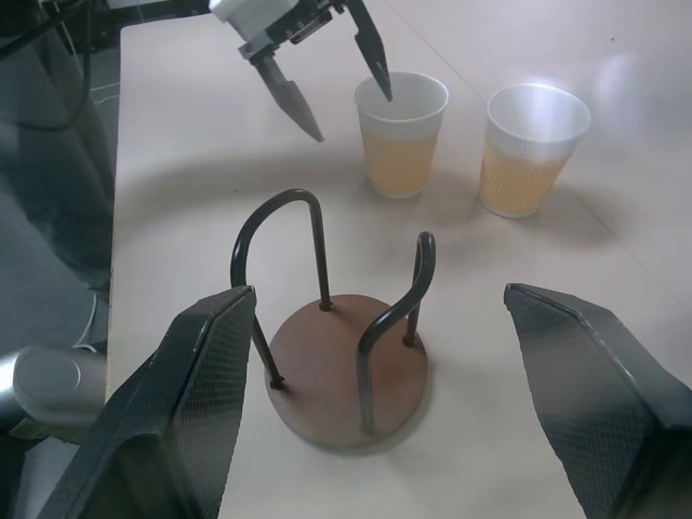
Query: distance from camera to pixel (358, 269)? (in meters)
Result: I'd say 0.324 m.
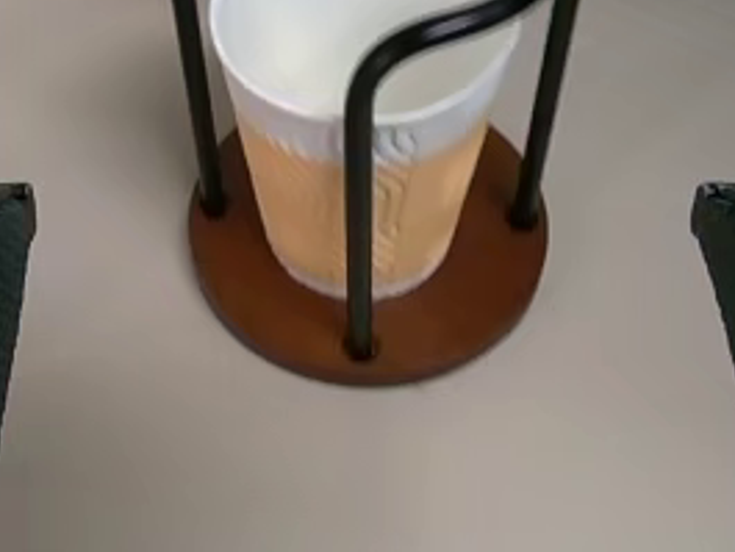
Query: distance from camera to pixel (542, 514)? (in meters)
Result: I'd say 0.288 m.
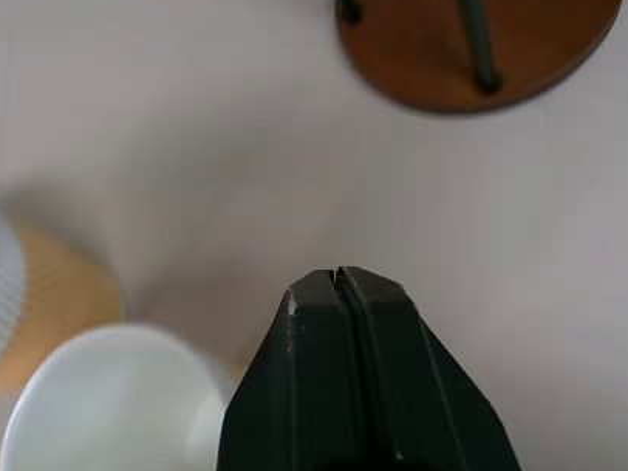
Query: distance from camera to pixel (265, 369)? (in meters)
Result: I'd say 0.070 m.
